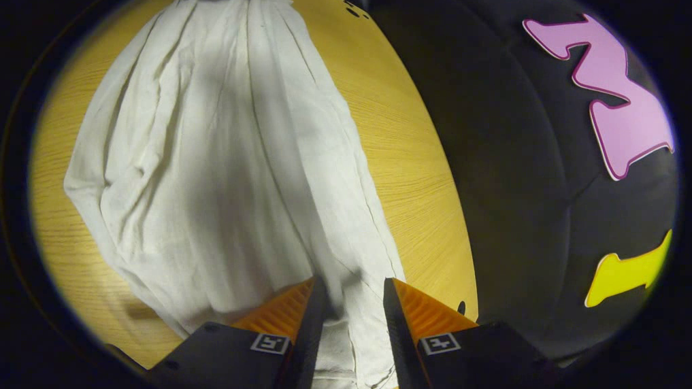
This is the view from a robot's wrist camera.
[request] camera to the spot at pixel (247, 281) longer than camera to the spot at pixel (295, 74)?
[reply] no
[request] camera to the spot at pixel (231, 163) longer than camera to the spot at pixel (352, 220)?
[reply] no
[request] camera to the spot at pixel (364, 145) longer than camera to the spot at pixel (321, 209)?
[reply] yes
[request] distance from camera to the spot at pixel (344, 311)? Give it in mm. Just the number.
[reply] 151
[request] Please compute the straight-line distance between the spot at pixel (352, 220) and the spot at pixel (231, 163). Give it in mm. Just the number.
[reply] 112
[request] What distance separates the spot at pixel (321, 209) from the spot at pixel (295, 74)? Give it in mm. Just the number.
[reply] 154
